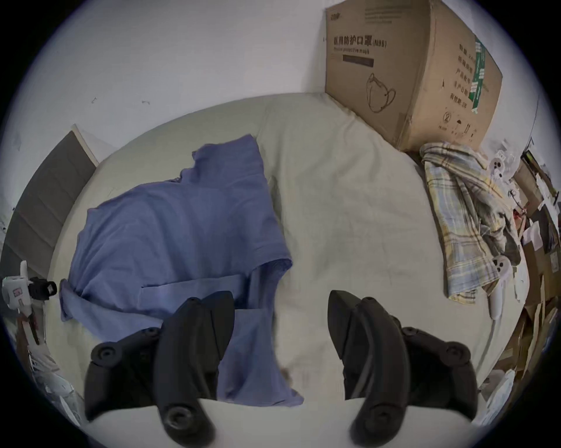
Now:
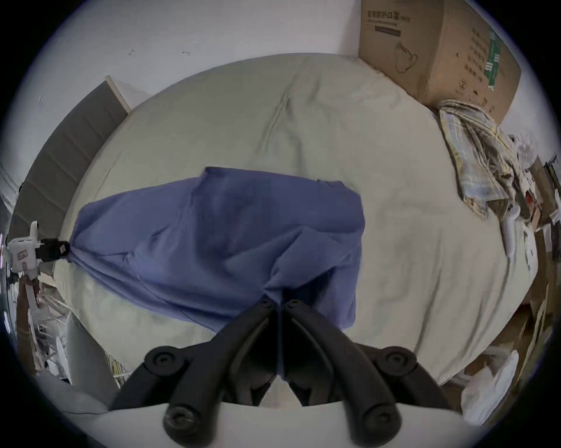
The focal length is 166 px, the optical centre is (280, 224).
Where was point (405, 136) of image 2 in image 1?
[388, 234]
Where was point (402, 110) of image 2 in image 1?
[383, 180]
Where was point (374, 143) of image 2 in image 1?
[349, 267]
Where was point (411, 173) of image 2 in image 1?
[391, 298]
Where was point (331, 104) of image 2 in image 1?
[296, 198]
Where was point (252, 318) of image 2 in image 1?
on the gripper
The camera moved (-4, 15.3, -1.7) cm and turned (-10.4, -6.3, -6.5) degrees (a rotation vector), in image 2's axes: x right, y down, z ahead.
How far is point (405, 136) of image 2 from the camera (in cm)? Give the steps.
Match in image 1: (388, 234)
Lens distortion: too large to triangulate
Depth by eye ≈ 21.2 cm
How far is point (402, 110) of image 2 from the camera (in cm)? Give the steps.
Match in image 1: (383, 180)
Lens distortion: too large to triangulate
Depth by eye ≈ 25.0 cm
